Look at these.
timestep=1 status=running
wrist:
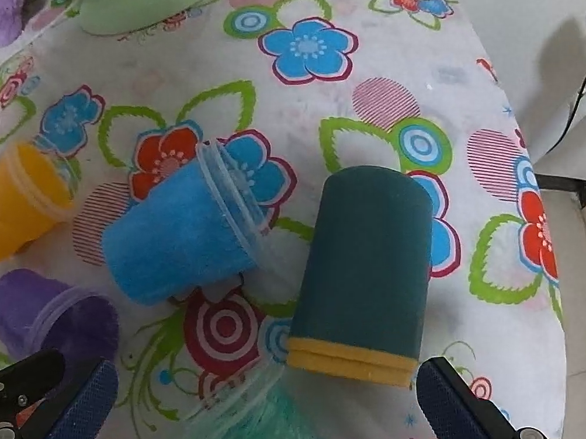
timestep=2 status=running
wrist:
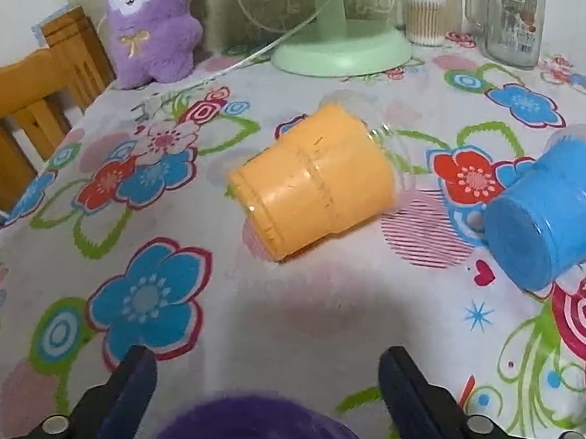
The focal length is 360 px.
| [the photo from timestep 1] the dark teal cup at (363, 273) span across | 63 mm |
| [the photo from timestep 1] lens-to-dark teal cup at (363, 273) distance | 162 mm |
